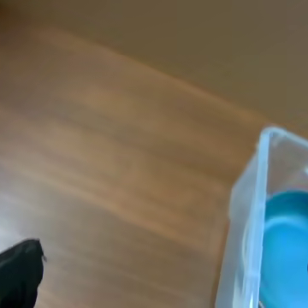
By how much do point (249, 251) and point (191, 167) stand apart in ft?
0.780

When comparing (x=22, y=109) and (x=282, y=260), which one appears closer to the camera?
(x=282, y=260)

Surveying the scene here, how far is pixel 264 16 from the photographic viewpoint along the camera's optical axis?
507 mm

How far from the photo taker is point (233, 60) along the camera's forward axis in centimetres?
58.3

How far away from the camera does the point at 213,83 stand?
2.074ft

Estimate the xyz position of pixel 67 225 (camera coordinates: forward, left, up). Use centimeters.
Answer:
(37.2, 11.1, -9.3)

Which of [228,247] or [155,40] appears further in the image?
[155,40]

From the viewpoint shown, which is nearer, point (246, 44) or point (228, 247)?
point (228, 247)

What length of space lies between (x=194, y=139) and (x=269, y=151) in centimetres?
15.4

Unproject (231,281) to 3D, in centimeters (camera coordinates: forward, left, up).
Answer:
(33.9, -9.7, -16.0)

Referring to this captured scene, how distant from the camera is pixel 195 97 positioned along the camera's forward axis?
24.35 inches

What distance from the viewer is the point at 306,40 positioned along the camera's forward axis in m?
0.512

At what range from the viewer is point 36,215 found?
0.372 meters

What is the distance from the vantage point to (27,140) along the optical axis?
442mm

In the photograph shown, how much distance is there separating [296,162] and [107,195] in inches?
11.65

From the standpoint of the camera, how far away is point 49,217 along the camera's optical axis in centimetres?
37.4

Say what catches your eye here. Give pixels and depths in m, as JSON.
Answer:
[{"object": "blue bowl", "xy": [306, 235], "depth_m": 0.410}, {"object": "container", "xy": [250, 224], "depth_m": 0.288}]

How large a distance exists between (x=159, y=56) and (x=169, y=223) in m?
0.392
